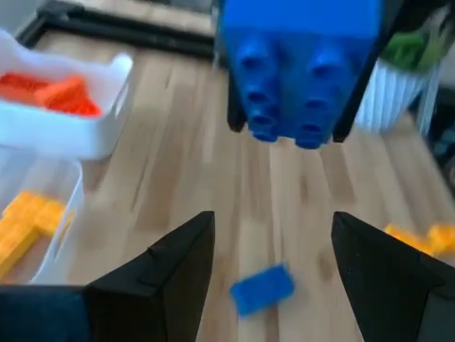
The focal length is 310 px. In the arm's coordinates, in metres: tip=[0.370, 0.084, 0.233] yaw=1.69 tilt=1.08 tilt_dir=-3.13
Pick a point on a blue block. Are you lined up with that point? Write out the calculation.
Blue block: at (258, 293)
Spot straight below the gripper: below the picture
Error right in the picture ≈ 0.040 m
Error up in the picture ≈ 0.060 m
Picture right, in the arm's axes = (cos(yaw), sin(yaw)) = (cos(1.69), sin(1.69)) = (-0.119, 0.993)
Picture up, in the arm's axes = (-sin(yaw), cos(yaw)) = (-0.993, -0.119)
Move = error right × picture right + error up × picture up = 0.040 × (-0.119, 0.993) + 0.060 × (-0.993, -0.119) = (-0.064, 0.033) m
Target = tip + move = (0.370, 0.084) + (-0.064, 0.033) = (0.306, 0.117) m
Distance to move = √((-0.064)² + 0.033²) = 0.072 m
Lined up (within 0.02 m)? 0.072 ≥ 0.02, so no
